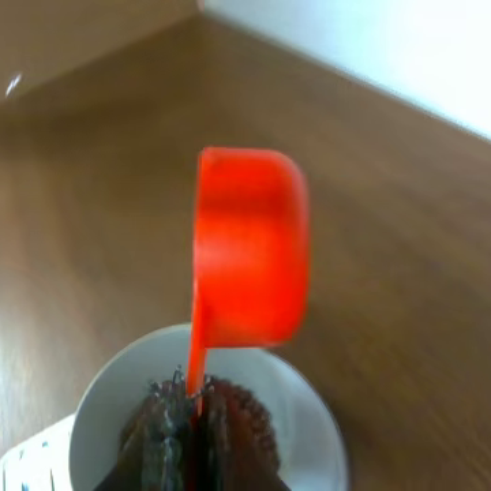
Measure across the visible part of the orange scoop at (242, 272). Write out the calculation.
Actual size ≈ 2.6 cm
Edge pixels: (194, 270), (307, 275)
Apparent size = √((307 − 194)² + (275 − 270)²) = 113 px
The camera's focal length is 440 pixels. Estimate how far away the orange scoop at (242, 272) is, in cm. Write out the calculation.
Distance from the camera = focal length × actual size / apparent size = 440 × 2.6 / 113 = 10.1 cm
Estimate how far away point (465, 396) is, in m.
0.280
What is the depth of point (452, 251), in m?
0.357
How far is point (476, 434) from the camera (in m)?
0.263
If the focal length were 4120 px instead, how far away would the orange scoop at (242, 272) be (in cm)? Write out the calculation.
Distance from the camera = focal length × actual size / apparent size = 4120 × 2.6 / 113 = 94.8 cm
